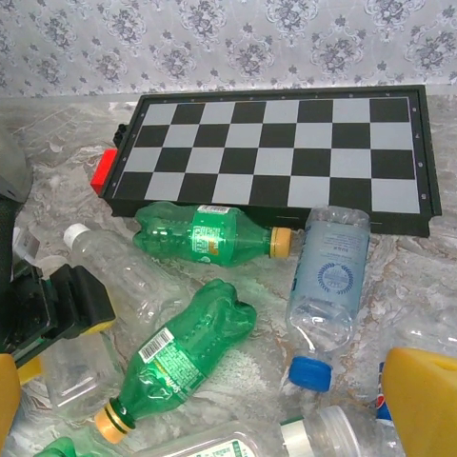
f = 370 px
- From the camera's view, to catch the green bottle at (170, 366) before it topples sideways into the yellow cap at (281, 233), put the support on its right or left side?
= right
- From the camera's view, which way should the yellow cap at (281, 233) not be slid if it is meant to get closer to the green bottle at (170, 366) sideways: right or left?
= right
